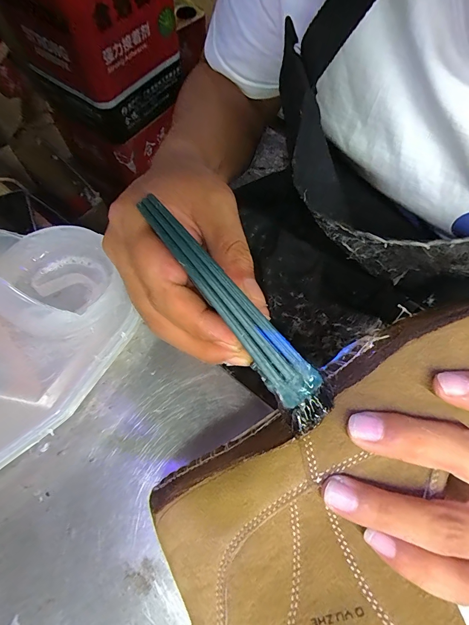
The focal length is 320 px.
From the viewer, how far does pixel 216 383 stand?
27.4 centimetres

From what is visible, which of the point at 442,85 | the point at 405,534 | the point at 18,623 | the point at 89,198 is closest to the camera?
the point at 405,534

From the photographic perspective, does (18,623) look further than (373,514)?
Yes

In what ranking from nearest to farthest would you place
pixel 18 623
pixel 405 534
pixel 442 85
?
pixel 405 534
pixel 442 85
pixel 18 623

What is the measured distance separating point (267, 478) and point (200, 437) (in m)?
0.107

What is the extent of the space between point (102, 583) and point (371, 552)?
0.187 m

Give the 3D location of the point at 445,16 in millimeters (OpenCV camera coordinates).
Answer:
(111, -155, 170)

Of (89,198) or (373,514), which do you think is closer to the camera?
(373,514)

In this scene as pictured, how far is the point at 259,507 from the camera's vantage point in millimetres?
163

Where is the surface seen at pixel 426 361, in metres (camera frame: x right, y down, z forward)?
(0.094, 0.024, 0.158)

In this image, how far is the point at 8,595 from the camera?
0.729 feet

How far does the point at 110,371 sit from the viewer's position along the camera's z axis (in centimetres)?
27.6

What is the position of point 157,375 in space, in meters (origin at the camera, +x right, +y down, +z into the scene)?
(-0.065, 0.054, 0.276)

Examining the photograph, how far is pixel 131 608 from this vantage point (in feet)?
0.724

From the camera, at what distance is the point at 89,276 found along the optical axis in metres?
0.262

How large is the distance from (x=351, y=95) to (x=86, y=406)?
31.0cm

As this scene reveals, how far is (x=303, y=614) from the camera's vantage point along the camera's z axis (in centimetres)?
15.3

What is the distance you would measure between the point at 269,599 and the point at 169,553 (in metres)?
0.057

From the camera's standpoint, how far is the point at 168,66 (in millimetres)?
682

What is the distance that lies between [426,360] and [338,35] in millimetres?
173

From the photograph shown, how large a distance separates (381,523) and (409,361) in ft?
0.248

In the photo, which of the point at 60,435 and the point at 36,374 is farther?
the point at 60,435

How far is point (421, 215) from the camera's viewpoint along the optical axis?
9.51 inches
